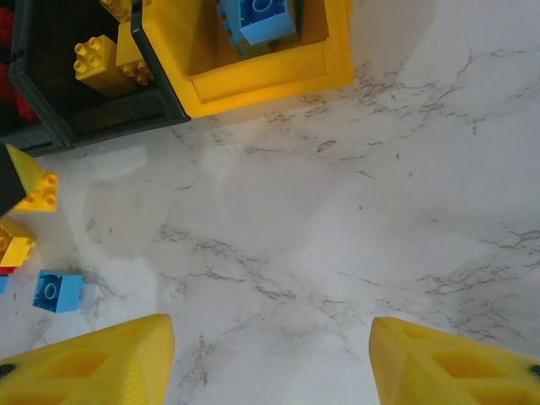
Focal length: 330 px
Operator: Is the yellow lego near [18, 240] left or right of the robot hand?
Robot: Left.
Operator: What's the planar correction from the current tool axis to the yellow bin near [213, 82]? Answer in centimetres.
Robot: Left 4.1 centimetres, up 5.4 centimetres.
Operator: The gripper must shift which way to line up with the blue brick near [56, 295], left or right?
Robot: Left.
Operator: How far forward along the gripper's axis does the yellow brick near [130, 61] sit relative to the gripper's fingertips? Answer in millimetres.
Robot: ~223 millimetres.
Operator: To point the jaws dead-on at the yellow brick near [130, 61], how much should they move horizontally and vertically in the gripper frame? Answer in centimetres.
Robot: Left 11.7 centimetres, up 6.7 centimetres.
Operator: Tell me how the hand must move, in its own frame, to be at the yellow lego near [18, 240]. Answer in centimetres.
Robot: Left 24.2 centimetres, down 8.8 centimetres, forward 19.8 centimetres.
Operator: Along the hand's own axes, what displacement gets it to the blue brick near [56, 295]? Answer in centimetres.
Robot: Left 18.4 centimetres, down 11.5 centimetres, forward 15.1 centimetres.
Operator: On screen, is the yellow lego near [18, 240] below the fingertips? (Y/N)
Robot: N.
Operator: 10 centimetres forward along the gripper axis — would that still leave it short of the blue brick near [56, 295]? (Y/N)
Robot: Y.
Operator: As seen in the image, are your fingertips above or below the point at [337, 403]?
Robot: Above.
